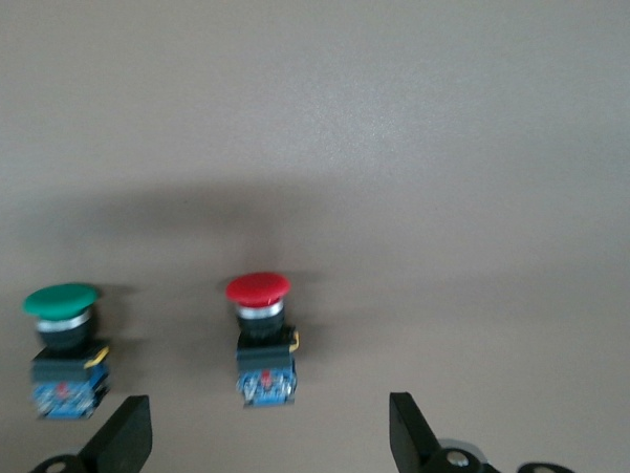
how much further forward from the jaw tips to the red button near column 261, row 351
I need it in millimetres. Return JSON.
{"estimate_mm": 82}
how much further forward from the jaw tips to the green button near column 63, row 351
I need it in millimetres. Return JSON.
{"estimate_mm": 86}
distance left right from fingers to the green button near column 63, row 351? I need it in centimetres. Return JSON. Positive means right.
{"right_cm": -13.3}
